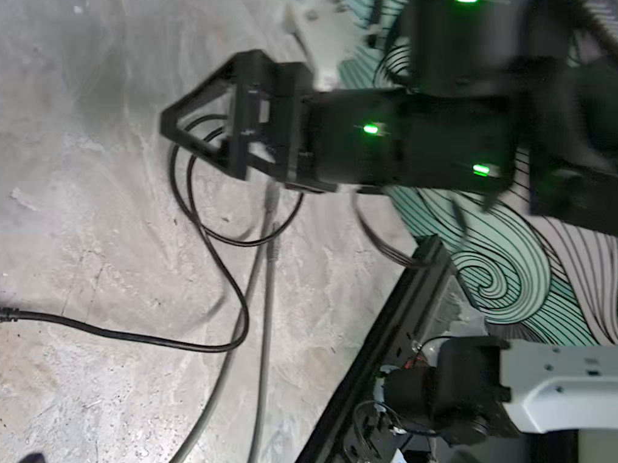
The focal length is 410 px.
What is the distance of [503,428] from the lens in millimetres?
383

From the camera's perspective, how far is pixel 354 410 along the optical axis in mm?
453

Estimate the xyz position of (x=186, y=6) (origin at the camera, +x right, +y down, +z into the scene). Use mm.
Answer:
(-149, -251, 474)

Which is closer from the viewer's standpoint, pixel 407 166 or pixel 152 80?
pixel 407 166

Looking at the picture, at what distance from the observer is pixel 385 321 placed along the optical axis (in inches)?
22.36

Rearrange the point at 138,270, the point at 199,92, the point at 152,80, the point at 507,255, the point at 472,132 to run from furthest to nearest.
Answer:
the point at 507,255 > the point at 152,80 > the point at 138,270 > the point at 199,92 > the point at 472,132

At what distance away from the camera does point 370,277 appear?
573mm

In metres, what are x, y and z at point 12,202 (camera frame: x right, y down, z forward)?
(-0.225, -0.021, 0.279)

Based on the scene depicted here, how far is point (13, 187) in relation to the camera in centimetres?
28.2

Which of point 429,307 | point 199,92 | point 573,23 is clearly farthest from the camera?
point 429,307

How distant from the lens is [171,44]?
44.0 cm

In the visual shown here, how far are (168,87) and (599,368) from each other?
0.45 meters

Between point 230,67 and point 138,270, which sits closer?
point 230,67

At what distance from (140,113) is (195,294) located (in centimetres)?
17.5

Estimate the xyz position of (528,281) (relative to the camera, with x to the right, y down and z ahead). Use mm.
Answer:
(342, 75, 717)

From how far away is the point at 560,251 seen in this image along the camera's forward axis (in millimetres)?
671

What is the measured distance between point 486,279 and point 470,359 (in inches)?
14.21

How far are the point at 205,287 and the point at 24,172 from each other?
0.18 m

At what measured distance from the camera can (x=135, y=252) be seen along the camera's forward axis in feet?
1.11

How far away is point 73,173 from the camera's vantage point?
319 millimetres

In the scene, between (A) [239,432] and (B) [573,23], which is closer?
(B) [573,23]

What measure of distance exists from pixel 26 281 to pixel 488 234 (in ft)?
2.15

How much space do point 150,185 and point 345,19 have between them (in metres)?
0.21
